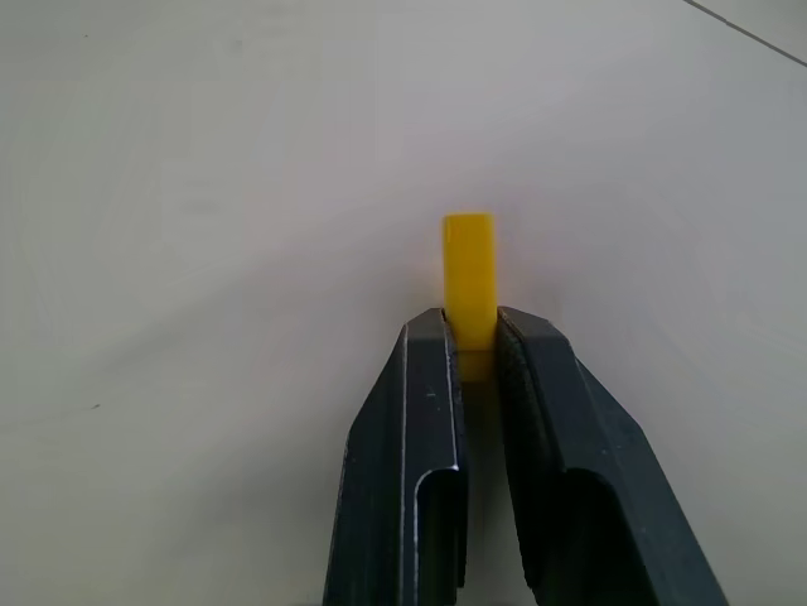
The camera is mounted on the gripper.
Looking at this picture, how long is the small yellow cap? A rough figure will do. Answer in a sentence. Measured end to end, the small yellow cap is approximately 3 cm.
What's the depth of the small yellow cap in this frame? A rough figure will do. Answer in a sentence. Seen from the camera, the small yellow cap lies at a depth of 9 cm.
